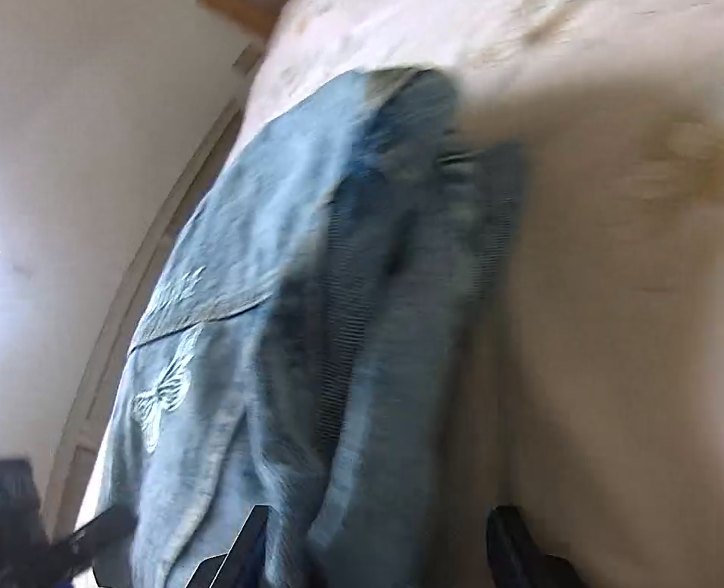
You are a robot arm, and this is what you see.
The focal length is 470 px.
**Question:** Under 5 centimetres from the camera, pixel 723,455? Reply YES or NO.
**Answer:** NO.

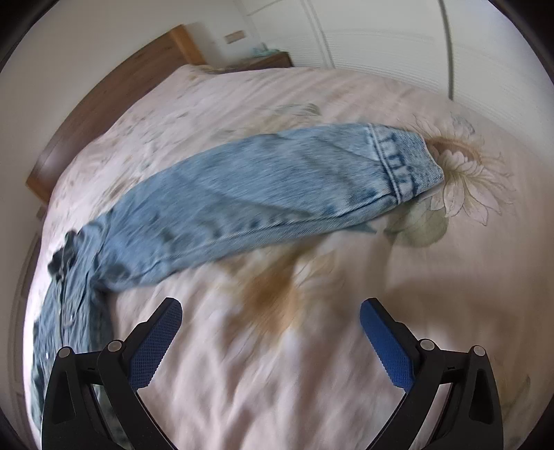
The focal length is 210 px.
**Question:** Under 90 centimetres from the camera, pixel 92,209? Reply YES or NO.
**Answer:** YES.

